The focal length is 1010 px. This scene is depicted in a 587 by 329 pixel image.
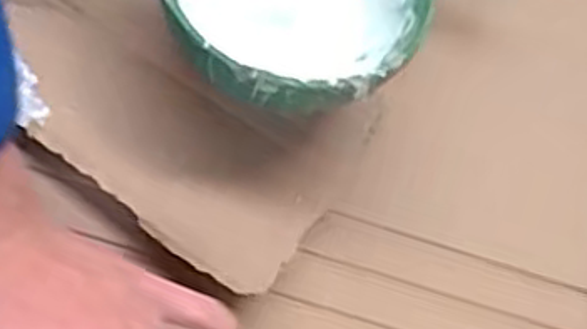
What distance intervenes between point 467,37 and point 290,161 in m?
0.13

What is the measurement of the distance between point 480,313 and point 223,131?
0.16 m

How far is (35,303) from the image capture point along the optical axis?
0.41 meters

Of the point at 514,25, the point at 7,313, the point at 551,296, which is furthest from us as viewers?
the point at 514,25

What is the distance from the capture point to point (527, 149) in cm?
55.2

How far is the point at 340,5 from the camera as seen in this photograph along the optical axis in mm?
514

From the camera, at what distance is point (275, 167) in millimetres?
512

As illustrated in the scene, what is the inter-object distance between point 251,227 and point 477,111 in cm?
14.8

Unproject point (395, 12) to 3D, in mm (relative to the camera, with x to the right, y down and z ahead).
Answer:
(51, -76, 510)

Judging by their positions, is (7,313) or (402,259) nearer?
(7,313)

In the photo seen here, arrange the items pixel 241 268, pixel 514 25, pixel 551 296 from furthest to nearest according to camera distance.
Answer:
pixel 514 25
pixel 551 296
pixel 241 268

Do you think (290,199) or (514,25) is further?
(514,25)

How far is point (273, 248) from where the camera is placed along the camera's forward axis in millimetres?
479

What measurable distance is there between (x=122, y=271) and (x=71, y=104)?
0.11 meters

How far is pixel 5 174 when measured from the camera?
0.41 meters

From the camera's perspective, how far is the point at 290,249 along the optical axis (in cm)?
48.2

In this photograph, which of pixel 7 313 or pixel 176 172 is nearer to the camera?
pixel 7 313

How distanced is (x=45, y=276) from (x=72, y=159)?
0.09 m

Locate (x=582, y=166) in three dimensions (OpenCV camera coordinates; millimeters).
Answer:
(152, 0, 555)

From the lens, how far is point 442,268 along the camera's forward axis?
0.52m

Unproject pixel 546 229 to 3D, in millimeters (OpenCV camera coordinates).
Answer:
(128, 33, 534)

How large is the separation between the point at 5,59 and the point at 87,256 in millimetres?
96

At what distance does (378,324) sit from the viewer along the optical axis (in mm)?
504
